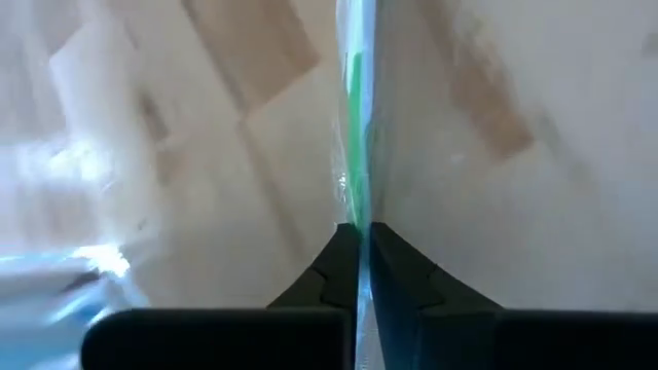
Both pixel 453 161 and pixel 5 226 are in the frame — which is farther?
pixel 5 226

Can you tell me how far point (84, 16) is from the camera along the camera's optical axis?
16.8cm

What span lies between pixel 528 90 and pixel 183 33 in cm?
13.7

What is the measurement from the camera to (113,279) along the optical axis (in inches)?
5.85

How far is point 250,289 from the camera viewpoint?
0.405ft

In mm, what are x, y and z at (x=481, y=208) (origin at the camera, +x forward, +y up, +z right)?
(99, -6, 45)

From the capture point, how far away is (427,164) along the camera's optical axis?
0.344 ft

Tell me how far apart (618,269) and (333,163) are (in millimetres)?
85

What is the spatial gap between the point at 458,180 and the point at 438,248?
0.02 m

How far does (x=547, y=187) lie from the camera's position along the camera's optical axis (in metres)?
0.09

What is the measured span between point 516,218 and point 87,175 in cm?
18.3

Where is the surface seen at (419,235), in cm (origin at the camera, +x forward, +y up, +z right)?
(10.4, -1.5, 2.8)

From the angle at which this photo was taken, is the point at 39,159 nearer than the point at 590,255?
No

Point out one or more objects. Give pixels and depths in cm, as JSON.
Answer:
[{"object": "thin wrapped toothbrush", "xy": [354, 122], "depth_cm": 11.4}]

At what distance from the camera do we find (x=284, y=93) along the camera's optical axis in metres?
0.12

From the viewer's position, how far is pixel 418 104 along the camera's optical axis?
0.11 m

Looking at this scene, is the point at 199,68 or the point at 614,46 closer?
the point at 614,46

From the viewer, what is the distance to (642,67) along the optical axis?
0.287ft
